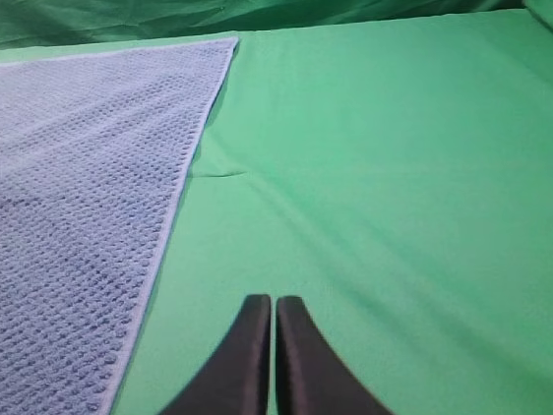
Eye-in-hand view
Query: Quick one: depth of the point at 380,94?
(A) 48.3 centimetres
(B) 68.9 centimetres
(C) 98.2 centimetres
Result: A
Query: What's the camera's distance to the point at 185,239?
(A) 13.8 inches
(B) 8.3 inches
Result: A
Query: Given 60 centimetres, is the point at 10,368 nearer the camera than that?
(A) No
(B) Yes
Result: B
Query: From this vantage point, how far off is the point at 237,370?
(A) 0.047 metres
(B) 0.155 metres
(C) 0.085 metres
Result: C
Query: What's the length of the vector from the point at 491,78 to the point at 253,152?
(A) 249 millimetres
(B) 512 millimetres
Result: A
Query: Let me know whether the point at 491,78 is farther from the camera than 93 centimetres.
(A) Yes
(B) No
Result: B
